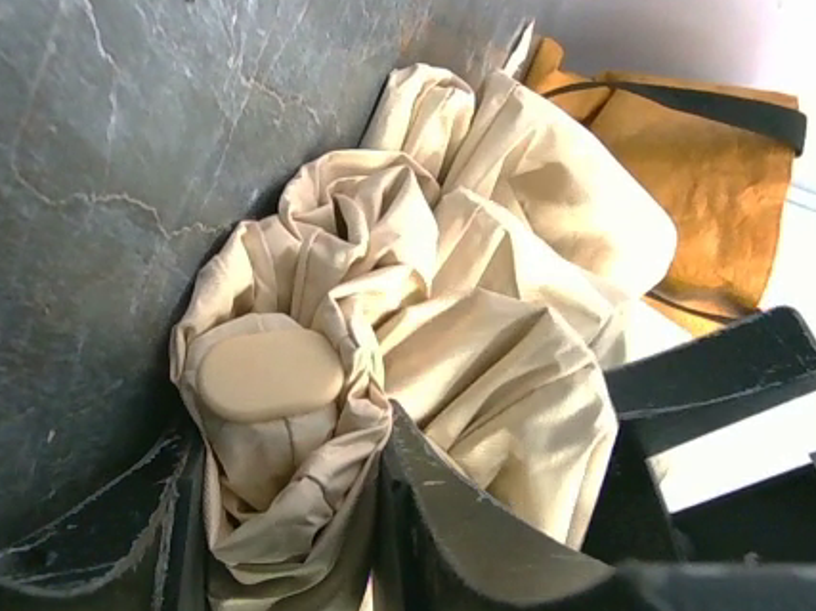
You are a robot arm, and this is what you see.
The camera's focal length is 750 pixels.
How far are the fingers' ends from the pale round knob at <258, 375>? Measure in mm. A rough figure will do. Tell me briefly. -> 37 millimeters.
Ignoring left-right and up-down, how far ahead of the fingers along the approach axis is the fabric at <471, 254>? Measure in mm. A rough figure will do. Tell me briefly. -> Roughly 33 millimeters ahead of the tips.
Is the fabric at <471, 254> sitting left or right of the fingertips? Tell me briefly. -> Right, I think.
